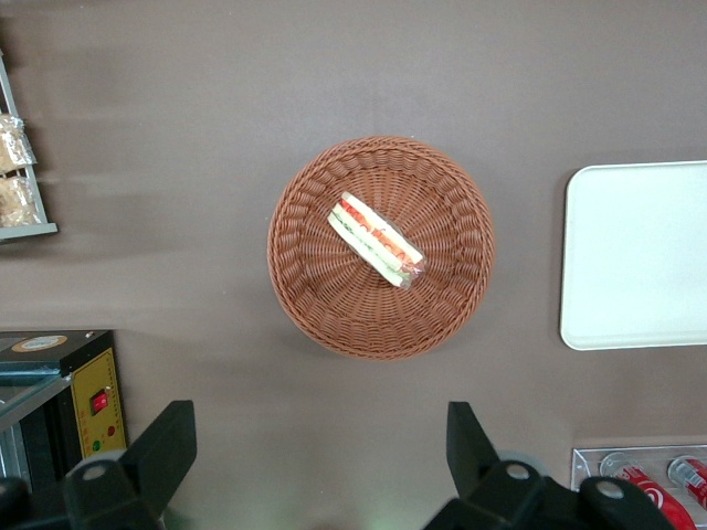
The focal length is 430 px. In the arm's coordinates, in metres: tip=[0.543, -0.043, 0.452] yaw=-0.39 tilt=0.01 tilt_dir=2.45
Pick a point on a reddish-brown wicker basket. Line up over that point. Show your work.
Reddish-brown wicker basket: pixel (298, 277)
Spot straight below the gripper: (348, 257)
Gap right in the image ≈ -0.068 m
Gap up in the image ≈ -0.027 m
Image right, in the arm's axes = (cos(yaw), sin(yaw)) = (cos(-0.39), sin(-0.39)) = (0.925, -0.380)
Image up, in the arm's axes = (-sin(yaw), cos(yaw)) = (0.380, 0.925)
Move = gap right · image right + gap up · image up = -0.068 · (0.925, -0.380) + (-0.027) · (0.380, 0.925) = (-0.073, 0.001) m
Target = tip + move = (0.543, -0.043) + (-0.073, 0.001) = (0.470, -0.042) m
Length of the move = √((-0.073)² + 0.001²) = 0.073 m
Lined up before moving (within 0.02 m)? 0.073 ≥ 0.02, so no
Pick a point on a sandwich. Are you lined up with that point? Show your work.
Sandwich: pixel (377, 240)
Spot straight below the gripper: (348, 257)
Gap right in the image ≈ 0.036 m
Gap up in the image ≈ 0.032 m
Image right, in the arm's axes = (cos(yaw), sin(yaw)) = (cos(-0.39), sin(-0.39)) = (0.925, -0.380)
Image up, in the arm's axes = (-sin(yaw), cos(yaw)) = (0.380, 0.925)
Move = gap right · image right + gap up · image up = 0.036 · (0.925, -0.380) + 0.032 · (0.380, 0.925) = (0.045, 0.016) m
Target = tip + move = (0.543, -0.043) + (0.045, 0.016) = (0.588, -0.027) m
Length of the move = √(0.045² + 0.016²) = 0.048 m
Lined up (within 0.02 m)? 0.048 ≥ 0.02, so no
